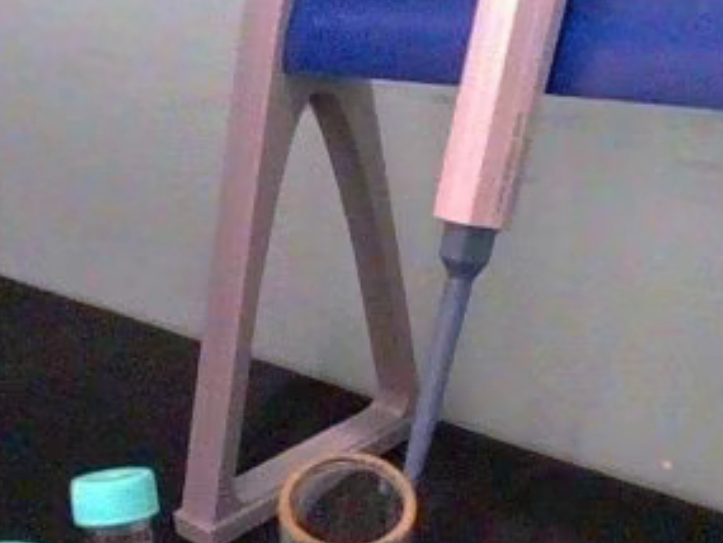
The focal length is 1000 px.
- Range to pixel (336, 488)?
A. 7 centimetres B. 14 centimetres C. 26 centimetres
- B
- Give an estimate of the distance between pixel (21, 475) and pixel (336, 488).
A. 73 centimetres B. 41 centimetres C. 131 centimetres
- B
- Taking depth into account, what's the distance between pixel (21, 318) and pixel (46, 534)?
A. 19 centimetres B. 50 centimetres C. 31 centimetres D. 11 centimetres
- C
- Measure pixel (95, 52) to pixel (69, 386), straight line.
A. 68 centimetres B. 39 centimetres C. 23 centimetres D. 13 centimetres
- C
- Work out how far pixel (69, 386) is from the camera's viewpoint.
A. 9 centimetres B. 32 centimetres C. 17 centimetres D. 61 centimetres
- D
- Of pixel (21, 475) and pixel (21, 318), which one is farther from the camera?
A. pixel (21, 318) B. pixel (21, 475)
- A
